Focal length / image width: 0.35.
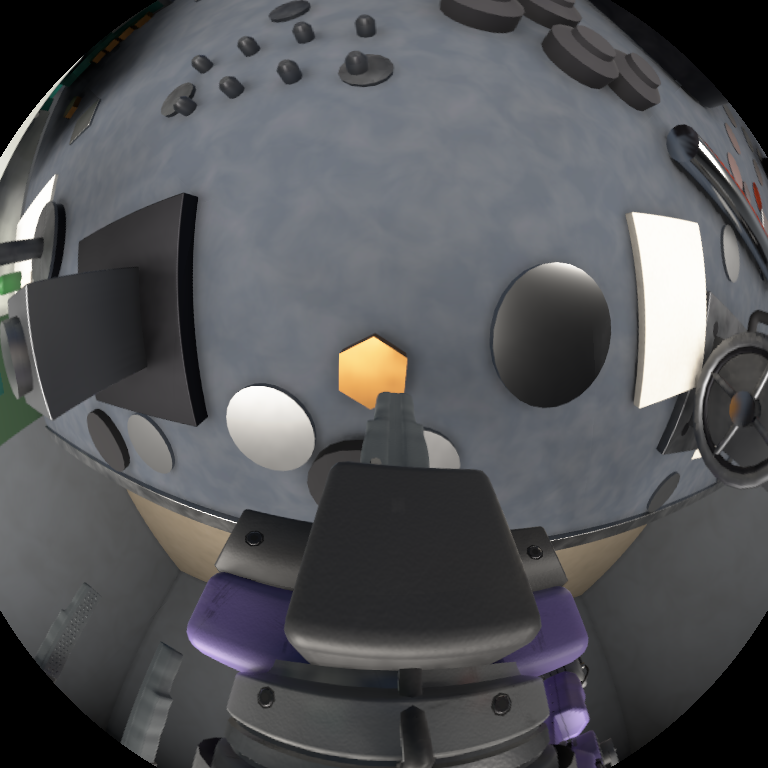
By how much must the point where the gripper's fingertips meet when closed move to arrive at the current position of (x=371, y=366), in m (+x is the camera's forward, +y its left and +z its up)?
(0.064, 0.017, 0.028)

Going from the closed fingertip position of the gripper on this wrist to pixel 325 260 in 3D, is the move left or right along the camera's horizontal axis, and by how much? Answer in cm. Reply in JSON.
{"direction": "left", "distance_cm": 5.8}

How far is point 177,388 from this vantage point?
24.1 centimetres

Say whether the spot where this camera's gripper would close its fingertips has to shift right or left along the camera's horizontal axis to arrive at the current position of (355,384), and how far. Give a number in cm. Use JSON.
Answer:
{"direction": "left", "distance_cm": 3.2}

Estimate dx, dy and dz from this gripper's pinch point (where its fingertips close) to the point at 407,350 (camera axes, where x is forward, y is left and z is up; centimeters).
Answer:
(7.6, -1.5, 4.4)

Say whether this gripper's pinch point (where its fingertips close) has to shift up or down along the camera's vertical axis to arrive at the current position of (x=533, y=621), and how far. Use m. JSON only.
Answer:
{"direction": "down", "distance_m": 0.016}

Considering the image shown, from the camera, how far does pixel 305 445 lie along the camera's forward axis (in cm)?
27.8

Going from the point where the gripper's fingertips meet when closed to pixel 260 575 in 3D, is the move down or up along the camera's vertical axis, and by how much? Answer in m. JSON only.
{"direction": "down", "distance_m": 0.027}

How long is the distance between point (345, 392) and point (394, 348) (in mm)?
59

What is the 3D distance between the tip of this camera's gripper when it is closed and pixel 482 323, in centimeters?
12.6

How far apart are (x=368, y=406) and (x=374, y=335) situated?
0.065 m

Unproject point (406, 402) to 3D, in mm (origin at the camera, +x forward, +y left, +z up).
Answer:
(151, -13, -10)

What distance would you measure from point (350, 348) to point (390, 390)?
0.169 ft

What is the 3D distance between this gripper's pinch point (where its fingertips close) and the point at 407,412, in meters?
0.029

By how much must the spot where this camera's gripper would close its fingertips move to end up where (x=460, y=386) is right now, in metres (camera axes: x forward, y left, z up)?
(0.087, -0.068, 0.010)

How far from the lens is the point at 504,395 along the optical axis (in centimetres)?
25.7

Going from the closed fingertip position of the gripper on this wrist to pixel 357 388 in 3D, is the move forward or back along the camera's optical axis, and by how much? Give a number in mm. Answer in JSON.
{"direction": "forward", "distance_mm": 72}

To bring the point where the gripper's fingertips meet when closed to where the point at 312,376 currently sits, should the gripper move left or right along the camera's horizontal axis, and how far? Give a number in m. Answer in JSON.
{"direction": "left", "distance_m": 0.076}

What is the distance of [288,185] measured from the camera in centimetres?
18.9

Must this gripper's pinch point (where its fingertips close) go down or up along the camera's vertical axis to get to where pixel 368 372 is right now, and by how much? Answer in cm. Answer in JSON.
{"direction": "up", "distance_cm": 2.3}
